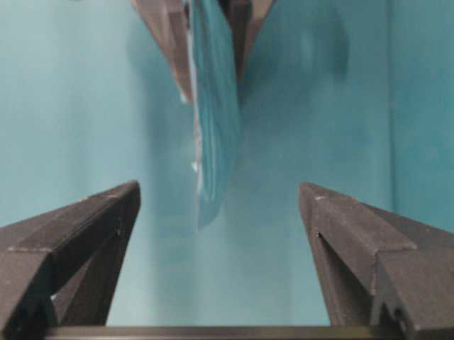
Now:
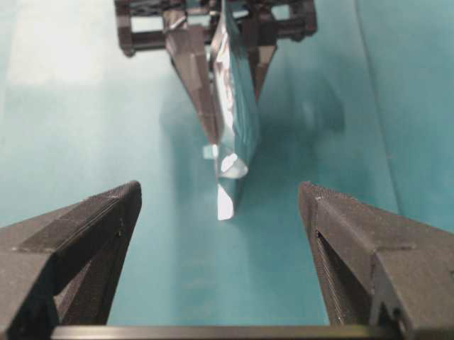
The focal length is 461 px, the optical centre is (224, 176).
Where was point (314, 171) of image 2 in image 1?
[307, 123]
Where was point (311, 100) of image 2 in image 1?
[311, 34]
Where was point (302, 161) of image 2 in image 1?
[294, 111]
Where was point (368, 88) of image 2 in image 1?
[382, 20]
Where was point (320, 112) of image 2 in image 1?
[321, 50]
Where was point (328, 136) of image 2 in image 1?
[327, 81]
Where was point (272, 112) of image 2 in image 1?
[265, 48]
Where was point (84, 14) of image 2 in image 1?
out of view
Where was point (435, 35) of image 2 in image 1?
out of view
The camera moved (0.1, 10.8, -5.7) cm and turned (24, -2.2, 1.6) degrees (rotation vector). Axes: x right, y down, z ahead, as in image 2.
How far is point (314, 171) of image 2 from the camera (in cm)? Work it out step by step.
Match in image 1: (307, 123)
Lens distortion: small
With the camera's turn undone = (307, 123) rotated by (-24, 2.2, -1.6) degrees = (331, 318)
Shift in y = 318 - 171 = 147 px
Pixels from centre = 318 - 176 = 142 px
Depth = (focal length × move down - pixels from centre × move ahead) / shift = (461 × 10.8 - 142 × (-5.7)) / 147 = (4978.8 - (-809.4)) / 147 = 5788.2 / 147 = 39.4 cm
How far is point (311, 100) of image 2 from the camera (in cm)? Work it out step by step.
Match in image 1: (311, 34)
Lens distortion: small
With the camera's turn undone = (311, 34) rotated by (-24, 2.2, -1.6) degrees = (325, 229)
Shift in y = 229 - 100 = 129 px
Pixels from centre = 229 - 176 = 53 px
Depth = (focal length × move down - pixels from centre × move ahead) / shift = (461 × 10.8 - 53 × (-5.7)) / 129 = (4978.8 - (-302.1)) / 129 = 5280.9 / 129 = 40.9 cm
